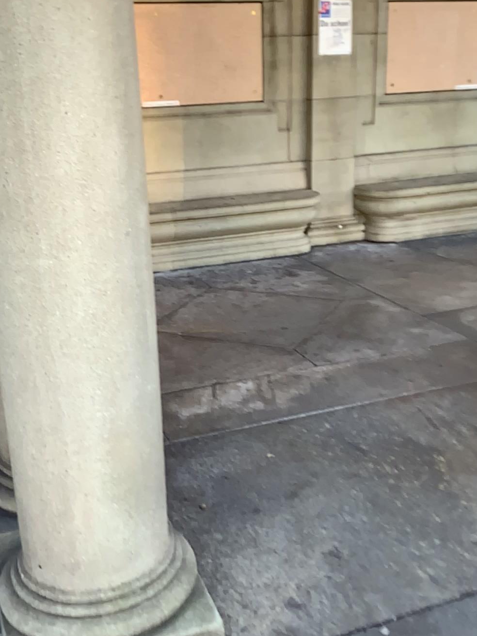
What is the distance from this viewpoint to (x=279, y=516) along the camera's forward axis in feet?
9.11

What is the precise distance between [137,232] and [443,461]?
1820 millimetres

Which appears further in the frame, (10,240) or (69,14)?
(10,240)

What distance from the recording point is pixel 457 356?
4.14 meters

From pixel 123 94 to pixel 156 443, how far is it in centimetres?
89

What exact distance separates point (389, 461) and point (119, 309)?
1.66 meters

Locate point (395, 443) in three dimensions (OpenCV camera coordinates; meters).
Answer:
(0.66, 0.53, 3.27)

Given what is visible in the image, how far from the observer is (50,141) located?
1.67 m

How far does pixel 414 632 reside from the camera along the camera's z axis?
7.29 ft

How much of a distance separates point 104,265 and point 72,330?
0.17 meters

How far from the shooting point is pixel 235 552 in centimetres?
258

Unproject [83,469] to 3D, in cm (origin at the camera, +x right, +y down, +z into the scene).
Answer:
(-39, 38, 191)

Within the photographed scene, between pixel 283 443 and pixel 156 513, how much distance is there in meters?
1.28

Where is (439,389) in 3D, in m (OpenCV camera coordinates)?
(0.98, 0.35, 3.76)

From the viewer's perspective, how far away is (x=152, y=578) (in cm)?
210

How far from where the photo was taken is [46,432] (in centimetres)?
190

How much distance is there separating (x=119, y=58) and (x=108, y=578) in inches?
51.7

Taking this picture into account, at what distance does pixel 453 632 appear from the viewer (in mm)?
2219

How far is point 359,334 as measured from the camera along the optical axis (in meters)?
4.51
